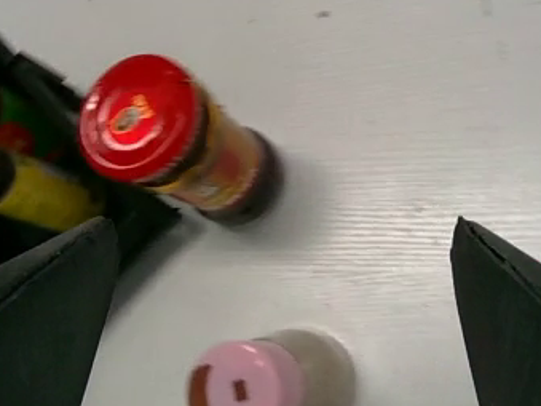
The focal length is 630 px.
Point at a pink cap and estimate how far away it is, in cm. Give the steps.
Location: (248, 384)
Opposite edges: (189, 394), (304, 394)
Size in the image = 304 - 189 = 115 px
True size ≈ 5.4 cm
Distance from the camera = focal length · true size / size in the image = 630 · 5.4 / 115 = 29.6 cm
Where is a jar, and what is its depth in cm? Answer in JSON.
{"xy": [283, 384], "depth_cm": 28.4}
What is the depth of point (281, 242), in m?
0.41
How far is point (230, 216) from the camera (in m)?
0.40
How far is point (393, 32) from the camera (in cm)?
42.7
